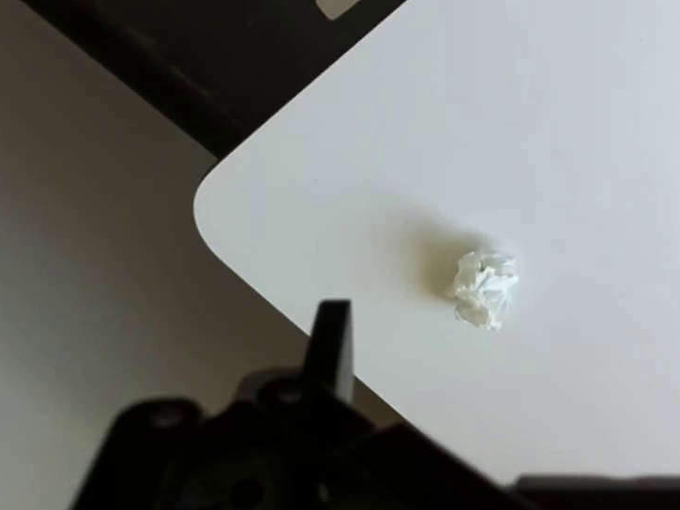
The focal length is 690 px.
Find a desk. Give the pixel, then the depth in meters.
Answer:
(662,134), 0.344 meters

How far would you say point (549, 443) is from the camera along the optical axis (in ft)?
1.505

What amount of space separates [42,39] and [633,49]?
0.653m

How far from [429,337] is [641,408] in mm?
150

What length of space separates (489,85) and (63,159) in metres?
0.484

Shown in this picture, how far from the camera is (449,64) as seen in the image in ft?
1.112

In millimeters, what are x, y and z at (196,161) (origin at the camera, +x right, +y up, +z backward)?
(-176, 116, -872)

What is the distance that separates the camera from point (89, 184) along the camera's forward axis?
0.697 m

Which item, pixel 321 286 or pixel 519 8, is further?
pixel 321 286

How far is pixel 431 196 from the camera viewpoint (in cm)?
38.0

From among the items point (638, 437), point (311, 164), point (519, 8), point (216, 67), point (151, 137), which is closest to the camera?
point (519, 8)

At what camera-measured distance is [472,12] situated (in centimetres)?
32.4

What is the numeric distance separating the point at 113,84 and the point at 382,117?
56.3 cm

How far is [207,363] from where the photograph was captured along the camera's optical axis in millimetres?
686

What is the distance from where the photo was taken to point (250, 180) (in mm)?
387

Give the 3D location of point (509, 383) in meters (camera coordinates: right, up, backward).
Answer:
(0.110, -0.084, -0.439)

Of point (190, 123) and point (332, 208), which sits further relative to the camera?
point (190, 123)

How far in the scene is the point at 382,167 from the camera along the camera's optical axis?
1.226 ft
